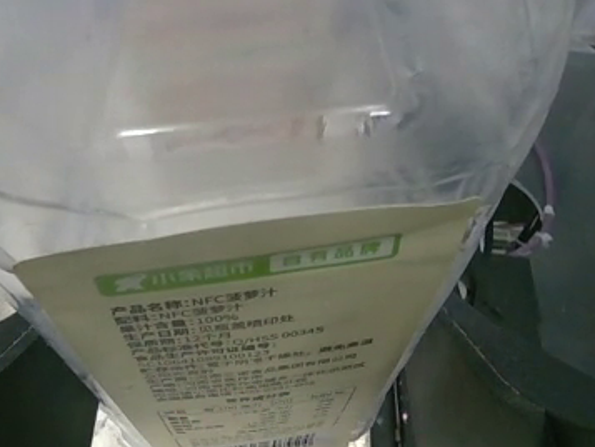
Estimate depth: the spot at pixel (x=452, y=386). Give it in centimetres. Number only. 10.4
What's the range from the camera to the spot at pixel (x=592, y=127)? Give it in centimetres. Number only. 71.1
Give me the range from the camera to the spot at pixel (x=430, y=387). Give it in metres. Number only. 0.120
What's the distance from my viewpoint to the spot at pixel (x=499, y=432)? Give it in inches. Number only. 3.2
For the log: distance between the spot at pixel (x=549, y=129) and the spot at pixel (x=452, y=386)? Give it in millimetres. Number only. 657
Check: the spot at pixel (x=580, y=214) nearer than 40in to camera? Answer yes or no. Yes
